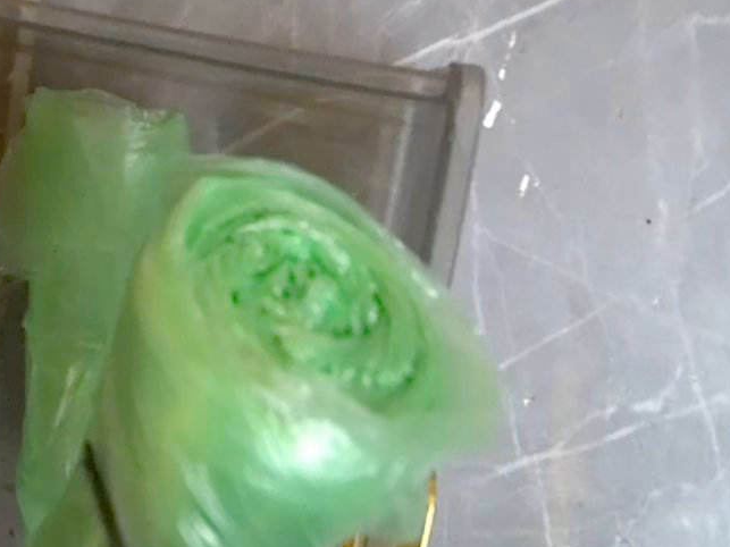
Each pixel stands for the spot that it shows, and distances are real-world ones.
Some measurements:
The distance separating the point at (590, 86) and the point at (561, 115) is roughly 9 mm.
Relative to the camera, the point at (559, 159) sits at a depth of 192 mm.
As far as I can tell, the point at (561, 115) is 190 mm from the camera.
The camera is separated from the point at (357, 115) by 191 mm.
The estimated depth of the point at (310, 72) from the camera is 190 mm.
